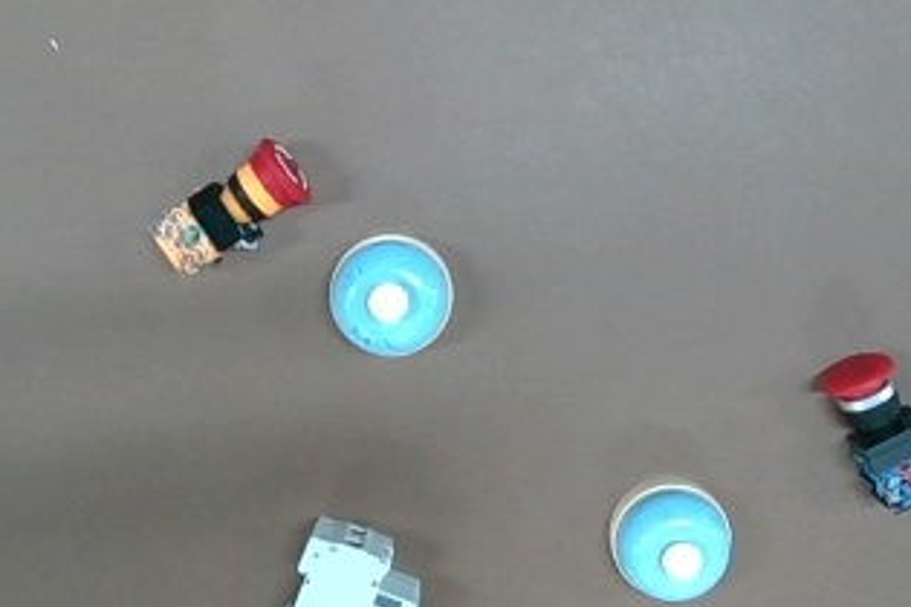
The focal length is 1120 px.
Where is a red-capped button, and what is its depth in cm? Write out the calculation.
Position in the image: (860, 374)
Edge pixels: (826, 389), (896, 362)
Apparent span = √((896 − 826)² + (389 − 362)²) = 75 px
Real span ≈ 3.7 cm
Depth = focal length × real span ÷ apparent span = 1120 × 3.7 ÷ 75 = 55.3 cm
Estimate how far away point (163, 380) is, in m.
0.598
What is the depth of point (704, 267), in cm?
58.7
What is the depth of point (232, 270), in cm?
59.0
